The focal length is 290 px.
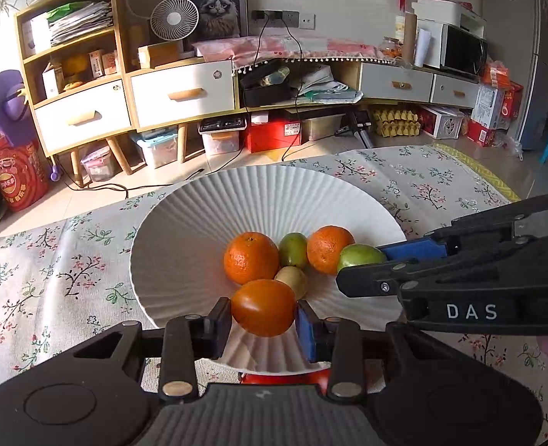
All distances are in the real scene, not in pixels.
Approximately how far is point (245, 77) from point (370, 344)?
102.1cm

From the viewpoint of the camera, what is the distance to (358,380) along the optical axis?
0.060 m

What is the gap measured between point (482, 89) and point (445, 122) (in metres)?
0.413

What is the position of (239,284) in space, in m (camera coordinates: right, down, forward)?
(-0.026, 0.046, 0.210)

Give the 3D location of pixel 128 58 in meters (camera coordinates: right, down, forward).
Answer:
(-0.494, -0.580, 0.783)

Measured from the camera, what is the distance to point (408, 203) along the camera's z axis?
0.987ft

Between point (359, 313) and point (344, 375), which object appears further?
point (359, 313)

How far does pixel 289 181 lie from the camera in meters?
0.278

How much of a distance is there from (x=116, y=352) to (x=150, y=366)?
11.5 cm

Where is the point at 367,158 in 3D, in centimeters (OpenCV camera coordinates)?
(12.8, -8.9, 37.2)

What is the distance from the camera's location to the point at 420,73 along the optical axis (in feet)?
3.661

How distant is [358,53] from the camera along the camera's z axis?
100.6 cm

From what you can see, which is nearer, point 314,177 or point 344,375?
point 344,375

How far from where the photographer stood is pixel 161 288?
172 mm

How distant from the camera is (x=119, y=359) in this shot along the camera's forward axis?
0.208ft

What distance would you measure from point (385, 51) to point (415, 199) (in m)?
1.176

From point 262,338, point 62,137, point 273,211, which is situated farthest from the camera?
point 62,137

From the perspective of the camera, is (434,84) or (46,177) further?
(434,84)

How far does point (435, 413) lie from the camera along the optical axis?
45mm

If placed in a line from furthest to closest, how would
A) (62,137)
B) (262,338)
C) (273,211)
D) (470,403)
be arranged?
(62,137) > (273,211) > (262,338) > (470,403)

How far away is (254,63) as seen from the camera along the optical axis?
0.906 meters

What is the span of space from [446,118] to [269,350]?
63.73 inches
